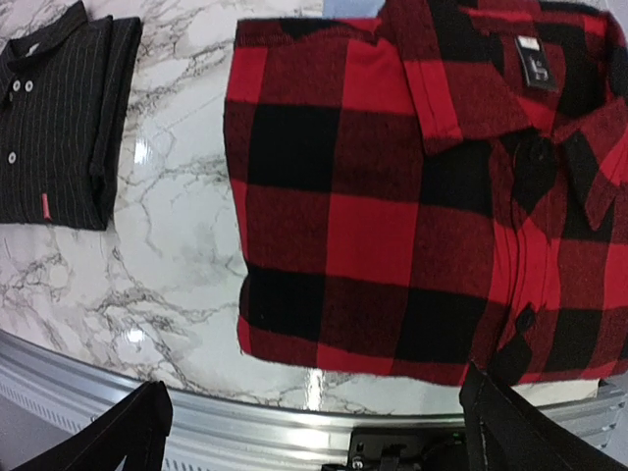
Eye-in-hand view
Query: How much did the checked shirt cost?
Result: I can't tell its price from the photo.
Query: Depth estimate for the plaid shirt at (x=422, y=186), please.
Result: Looking through the camera, the plaid shirt at (x=422, y=186) is about 137 mm away.
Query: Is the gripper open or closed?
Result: The gripper is open.
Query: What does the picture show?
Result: A folded red and black checked shirt lies on a white marble-patterned surface, with a dark pinstriped garment to its left and black gripper fingers at the bottom edge.
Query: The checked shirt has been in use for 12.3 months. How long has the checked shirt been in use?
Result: It has been in use for 12.3 months.
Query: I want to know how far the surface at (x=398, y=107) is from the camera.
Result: The camera is separated from the surface at (x=398, y=107) by 135 mm.
